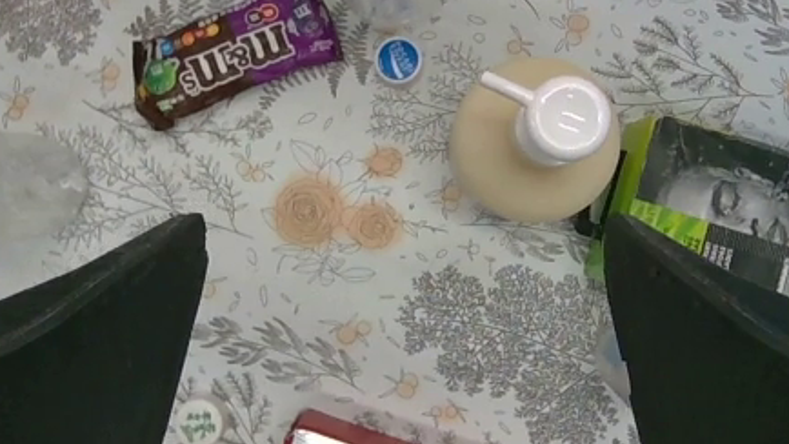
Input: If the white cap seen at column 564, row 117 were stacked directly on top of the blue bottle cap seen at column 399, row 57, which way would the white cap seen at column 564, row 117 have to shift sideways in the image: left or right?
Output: left
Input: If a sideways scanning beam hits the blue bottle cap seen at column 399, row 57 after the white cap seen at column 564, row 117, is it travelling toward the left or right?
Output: left
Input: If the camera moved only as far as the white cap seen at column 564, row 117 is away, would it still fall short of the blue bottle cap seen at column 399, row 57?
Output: yes
